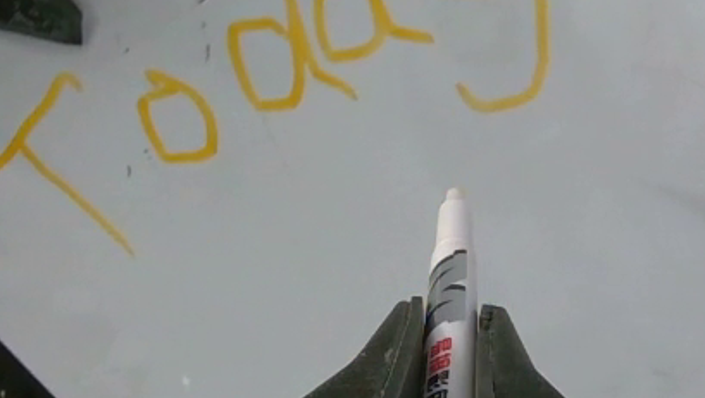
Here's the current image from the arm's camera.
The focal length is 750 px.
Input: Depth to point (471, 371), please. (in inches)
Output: Around 4.5 inches.
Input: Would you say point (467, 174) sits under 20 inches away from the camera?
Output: Yep.
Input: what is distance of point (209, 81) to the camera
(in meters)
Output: Somewhere near 0.271 meters.
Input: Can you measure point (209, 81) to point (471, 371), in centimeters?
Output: It's about 18.3 centimeters.
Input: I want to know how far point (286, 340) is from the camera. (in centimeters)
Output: 31.6 centimeters.
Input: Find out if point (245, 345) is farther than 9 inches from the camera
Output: Yep.
